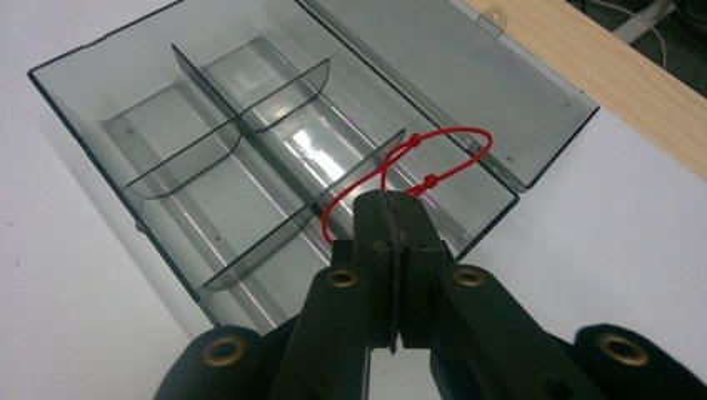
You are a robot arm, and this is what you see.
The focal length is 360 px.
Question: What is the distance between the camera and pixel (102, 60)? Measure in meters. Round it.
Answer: Depth: 0.17 m.

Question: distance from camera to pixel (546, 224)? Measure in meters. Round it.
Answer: It's 0.20 m away.

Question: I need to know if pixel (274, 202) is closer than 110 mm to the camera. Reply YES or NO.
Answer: NO

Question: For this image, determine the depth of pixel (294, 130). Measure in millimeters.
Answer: That's 204 mm.

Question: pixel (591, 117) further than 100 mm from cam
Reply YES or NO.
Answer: YES

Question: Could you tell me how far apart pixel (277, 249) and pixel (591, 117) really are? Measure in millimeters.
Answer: roughly 204 mm

